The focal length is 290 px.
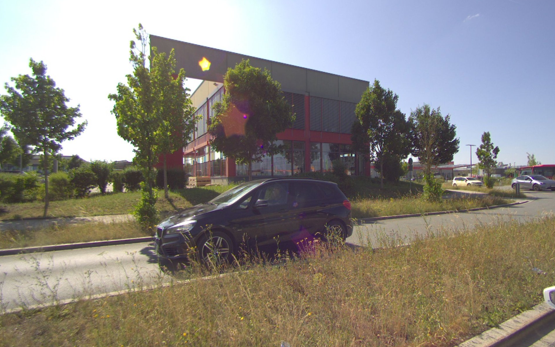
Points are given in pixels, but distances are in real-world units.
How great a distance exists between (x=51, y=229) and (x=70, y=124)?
7.68 m

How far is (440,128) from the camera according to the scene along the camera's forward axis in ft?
88.0

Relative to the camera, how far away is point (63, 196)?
15.7 metres

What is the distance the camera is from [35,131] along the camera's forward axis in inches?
509

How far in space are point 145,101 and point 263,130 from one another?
10.8 metres

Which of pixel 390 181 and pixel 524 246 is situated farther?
pixel 390 181

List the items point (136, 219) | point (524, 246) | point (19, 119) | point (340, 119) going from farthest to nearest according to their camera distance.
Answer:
point (340, 119), point (19, 119), point (136, 219), point (524, 246)

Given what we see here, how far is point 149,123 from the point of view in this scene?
9.05m

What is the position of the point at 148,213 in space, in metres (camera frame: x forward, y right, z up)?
(8.98, -4.02, -1.21)

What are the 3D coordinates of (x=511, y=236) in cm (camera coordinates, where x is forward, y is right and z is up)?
(590, 486, -125)

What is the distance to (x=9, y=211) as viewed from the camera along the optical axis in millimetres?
11857

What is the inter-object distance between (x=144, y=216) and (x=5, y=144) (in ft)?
109

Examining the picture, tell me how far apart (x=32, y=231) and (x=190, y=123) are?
8696mm

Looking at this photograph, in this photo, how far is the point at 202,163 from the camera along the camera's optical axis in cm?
3196

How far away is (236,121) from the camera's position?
16.4 meters

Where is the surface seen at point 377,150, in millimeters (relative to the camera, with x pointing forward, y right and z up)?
(25335, 8845, 1932)

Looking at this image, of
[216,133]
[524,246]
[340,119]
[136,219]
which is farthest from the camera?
[340,119]

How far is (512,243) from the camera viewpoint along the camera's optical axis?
224 inches

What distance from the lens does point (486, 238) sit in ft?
19.5

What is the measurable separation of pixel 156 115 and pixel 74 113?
24.2 ft

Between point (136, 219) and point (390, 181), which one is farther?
point (390, 181)

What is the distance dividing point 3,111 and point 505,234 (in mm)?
18272

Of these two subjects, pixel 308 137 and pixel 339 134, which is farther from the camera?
pixel 339 134
